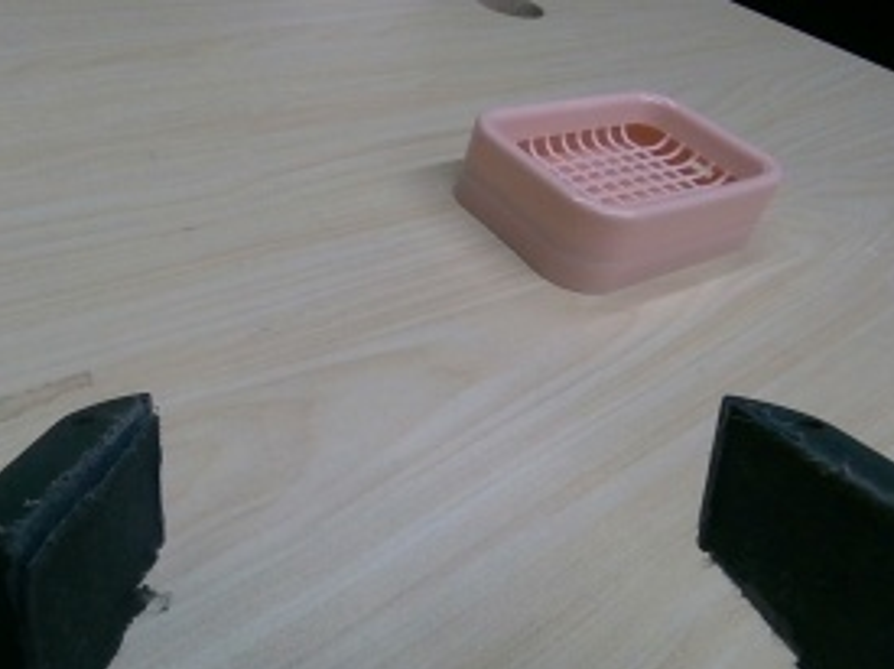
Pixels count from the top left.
Q1. Moving the pink soap dish seen at (622,186) away from the photo's centre by pushing: which side is the pusher on, right or left?
A1. left

Q2. Sweeping your eyes across from the right edge, would the pink soap dish seen at (622,186) be seen after or before the midpoint?
A2. before

